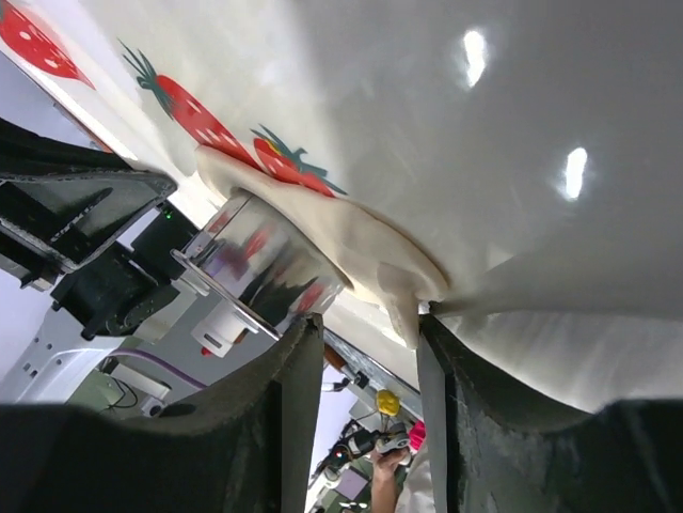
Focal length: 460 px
**Question:** What's the length of the vector from the point at (129,102) to the point at (143,181), in cm? Number only.
**Answer:** 8.7

**Question:** distance from camera to the point at (22,229), in cm? Number only.
**Answer:** 27.6

**Question:** Which is farther out, the point at (465,220) or the point at (129,102)?
**Answer:** point at (129,102)

**Question:** Find the real distance, not the image one, between the point at (584,278) and the point at (22,229). (Unit: cm) Number only.
**Answer:** 30.4

**Question:** How far away from the viewer does the point at (143,181) sit, in cm? Number only.
**Answer:** 28.7

**Question:** What distance separates the point at (173,288) from the camera, in cm? Number only.
**Answer:** 51.0

